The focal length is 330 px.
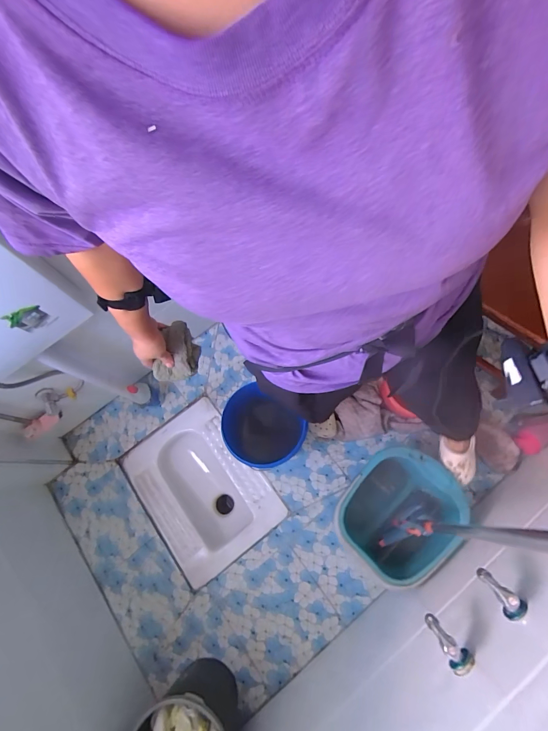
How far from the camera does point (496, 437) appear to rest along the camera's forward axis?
45.76 inches

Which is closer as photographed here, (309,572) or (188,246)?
(188,246)

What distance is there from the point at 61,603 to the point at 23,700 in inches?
9.91

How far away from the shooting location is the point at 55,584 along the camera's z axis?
46.05 inches

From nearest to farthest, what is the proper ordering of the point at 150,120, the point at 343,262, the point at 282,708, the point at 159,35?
the point at 159,35 < the point at 150,120 < the point at 343,262 < the point at 282,708

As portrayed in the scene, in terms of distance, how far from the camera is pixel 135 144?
15.8cm

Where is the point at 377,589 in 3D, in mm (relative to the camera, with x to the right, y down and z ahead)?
(336, 726, 1082)

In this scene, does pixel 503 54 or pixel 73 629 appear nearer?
pixel 503 54

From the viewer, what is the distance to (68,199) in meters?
0.198

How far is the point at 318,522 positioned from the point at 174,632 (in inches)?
22.88

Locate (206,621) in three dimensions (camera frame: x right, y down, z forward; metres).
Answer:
(-0.221, 0.837, 1.093)

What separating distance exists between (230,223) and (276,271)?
0.153ft

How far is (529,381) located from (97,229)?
1.241 ft

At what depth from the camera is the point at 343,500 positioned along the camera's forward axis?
1.024 m

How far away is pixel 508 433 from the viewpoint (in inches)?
46.02

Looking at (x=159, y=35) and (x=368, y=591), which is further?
(x=368, y=591)

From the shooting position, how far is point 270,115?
5.99 inches

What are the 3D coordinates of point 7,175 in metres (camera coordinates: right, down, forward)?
(-0.169, -0.120, 0.212)

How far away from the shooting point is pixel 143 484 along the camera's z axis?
4.081 feet

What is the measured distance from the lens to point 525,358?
0.312 meters

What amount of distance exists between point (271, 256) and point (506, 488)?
1280 millimetres

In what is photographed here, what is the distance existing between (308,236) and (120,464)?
4.325 feet

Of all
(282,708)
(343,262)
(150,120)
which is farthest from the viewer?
(282,708)
